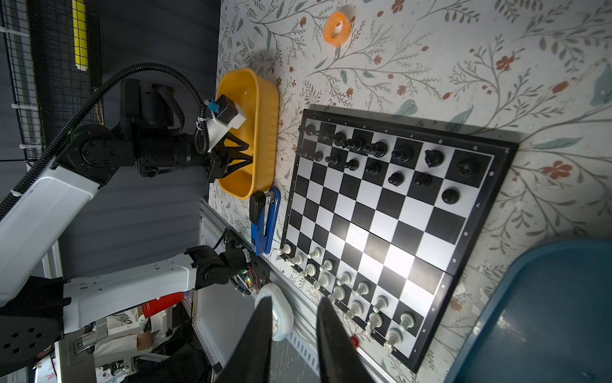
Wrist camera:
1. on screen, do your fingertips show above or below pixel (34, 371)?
The fingertips appear above pixel (34, 371) in the picture.
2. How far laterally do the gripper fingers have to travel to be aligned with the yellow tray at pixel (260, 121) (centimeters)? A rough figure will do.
6 centimeters left or so.
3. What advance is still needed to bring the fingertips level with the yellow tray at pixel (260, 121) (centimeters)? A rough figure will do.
Approx. 36 centimeters.
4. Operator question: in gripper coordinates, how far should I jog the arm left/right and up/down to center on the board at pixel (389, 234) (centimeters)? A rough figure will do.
It's 13 centimeters right and 10 centimeters down in the gripper's frame.
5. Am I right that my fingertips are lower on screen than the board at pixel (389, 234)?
Yes.
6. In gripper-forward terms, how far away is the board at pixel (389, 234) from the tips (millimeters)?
Roughly 168 millimeters.
